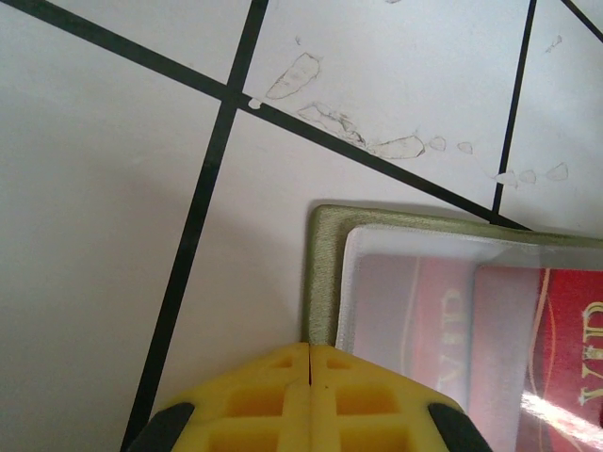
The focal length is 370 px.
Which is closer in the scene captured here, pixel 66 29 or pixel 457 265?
pixel 66 29

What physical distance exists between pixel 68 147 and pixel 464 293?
0.112 metres

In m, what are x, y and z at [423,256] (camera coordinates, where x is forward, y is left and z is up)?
(0.109, -0.036, -0.008)

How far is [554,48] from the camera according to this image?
14.9 centimetres

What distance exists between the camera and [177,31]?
0.267 ft

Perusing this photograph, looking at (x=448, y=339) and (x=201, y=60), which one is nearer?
(x=201, y=60)

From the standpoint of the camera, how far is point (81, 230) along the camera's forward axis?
7.3cm

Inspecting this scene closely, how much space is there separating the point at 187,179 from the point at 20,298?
0.127 ft

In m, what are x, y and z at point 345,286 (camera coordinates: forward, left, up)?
(0.098, -0.012, -0.015)

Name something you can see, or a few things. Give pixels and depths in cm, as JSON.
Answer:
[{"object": "card holder", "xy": [325, 273], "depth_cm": 9.7}]

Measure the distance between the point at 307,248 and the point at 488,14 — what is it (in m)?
0.109

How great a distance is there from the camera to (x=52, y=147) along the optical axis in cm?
7.1

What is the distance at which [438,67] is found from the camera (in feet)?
0.389

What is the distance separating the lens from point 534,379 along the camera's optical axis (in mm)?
124

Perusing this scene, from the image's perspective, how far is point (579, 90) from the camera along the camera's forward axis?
158mm

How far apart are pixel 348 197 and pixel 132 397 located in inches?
2.76

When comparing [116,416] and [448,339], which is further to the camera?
[448,339]

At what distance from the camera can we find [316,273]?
0.096 m
